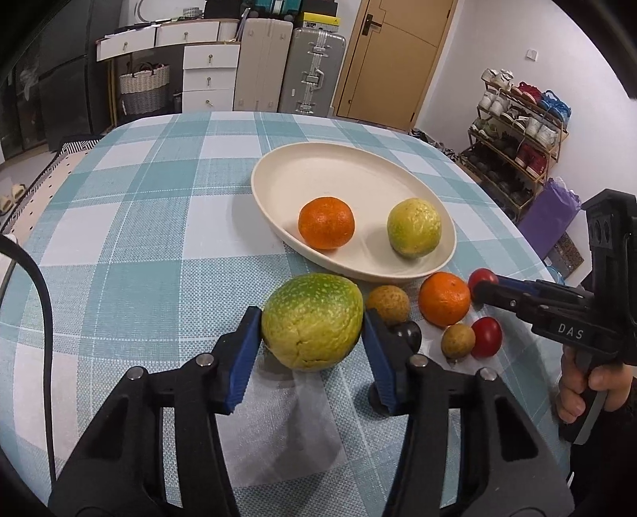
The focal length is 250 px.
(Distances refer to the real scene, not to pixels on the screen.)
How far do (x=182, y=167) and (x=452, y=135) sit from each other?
7.726 ft

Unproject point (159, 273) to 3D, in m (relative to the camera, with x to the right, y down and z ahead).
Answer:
(-0.105, 0.017, 0.146)

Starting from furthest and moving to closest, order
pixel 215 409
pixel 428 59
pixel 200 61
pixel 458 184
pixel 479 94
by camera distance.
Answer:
1. pixel 428 59
2. pixel 479 94
3. pixel 200 61
4. pixel 458 184
5. pixel 215 409

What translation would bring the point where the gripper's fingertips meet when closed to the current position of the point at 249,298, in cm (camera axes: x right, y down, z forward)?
(-3.9, -0.3, 2.0)

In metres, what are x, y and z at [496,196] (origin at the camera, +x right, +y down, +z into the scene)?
(1.278, -0.364, 1.307)

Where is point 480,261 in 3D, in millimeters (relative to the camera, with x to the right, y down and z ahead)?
(194, 15, 232)

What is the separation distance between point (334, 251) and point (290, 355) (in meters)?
0.102

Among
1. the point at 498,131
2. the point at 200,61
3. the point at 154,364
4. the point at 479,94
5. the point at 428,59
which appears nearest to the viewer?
the point at 154,364

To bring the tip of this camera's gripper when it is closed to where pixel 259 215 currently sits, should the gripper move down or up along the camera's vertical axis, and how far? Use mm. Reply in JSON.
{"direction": "up", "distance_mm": 63}

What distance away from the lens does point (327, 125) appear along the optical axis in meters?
0.414

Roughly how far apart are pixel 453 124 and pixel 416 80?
601 mm

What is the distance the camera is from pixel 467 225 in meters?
0.279

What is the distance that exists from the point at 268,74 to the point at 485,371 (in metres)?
1.674

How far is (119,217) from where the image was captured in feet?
0.557

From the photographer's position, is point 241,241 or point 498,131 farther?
point 498,131

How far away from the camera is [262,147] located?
0.297 m

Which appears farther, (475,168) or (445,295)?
(475,168)

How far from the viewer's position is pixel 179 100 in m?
1.250

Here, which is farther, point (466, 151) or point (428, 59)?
point (428, 59)

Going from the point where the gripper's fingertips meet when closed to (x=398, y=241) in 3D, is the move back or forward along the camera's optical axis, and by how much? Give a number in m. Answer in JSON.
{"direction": "forward", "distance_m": 0.050}

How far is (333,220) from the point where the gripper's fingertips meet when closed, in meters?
0.066

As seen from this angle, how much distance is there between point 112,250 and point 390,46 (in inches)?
97.24

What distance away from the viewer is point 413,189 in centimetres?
26.5

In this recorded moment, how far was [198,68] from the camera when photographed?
1.074 metres

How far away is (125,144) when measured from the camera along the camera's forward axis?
0.256 meters

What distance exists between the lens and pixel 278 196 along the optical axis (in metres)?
0.220

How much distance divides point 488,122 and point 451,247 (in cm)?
185.2
